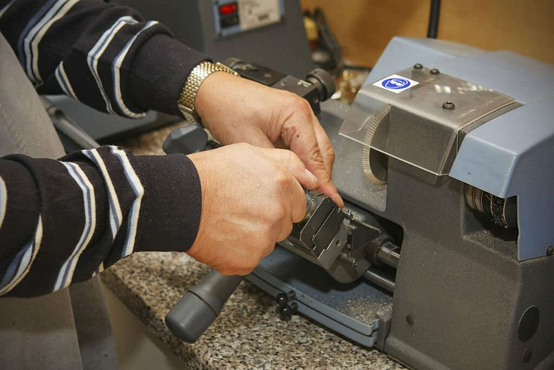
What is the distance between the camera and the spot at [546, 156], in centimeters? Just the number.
70.3
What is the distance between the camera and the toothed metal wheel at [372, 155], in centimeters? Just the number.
80.7
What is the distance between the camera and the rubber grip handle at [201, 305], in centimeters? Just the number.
80.1
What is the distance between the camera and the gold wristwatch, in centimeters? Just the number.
87.4
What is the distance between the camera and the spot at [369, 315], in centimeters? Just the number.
83.4
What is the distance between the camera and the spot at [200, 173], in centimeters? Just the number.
71.2
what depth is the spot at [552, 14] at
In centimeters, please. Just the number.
111.5
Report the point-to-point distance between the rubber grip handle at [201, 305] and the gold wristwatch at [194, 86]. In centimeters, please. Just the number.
21.1
